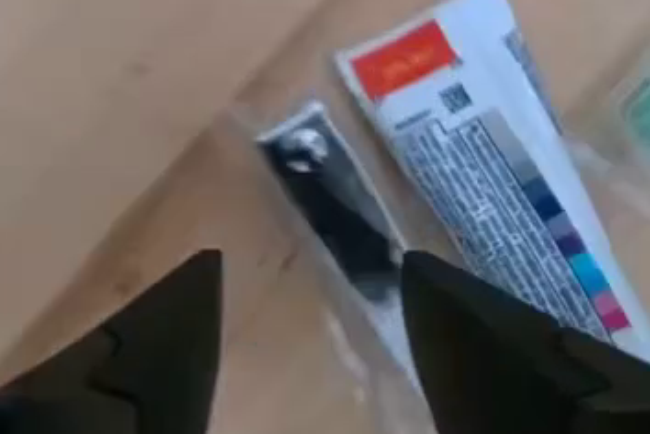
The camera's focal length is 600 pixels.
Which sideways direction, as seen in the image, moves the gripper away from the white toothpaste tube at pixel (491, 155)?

Left

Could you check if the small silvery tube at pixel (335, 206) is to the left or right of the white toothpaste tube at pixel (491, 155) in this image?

Left

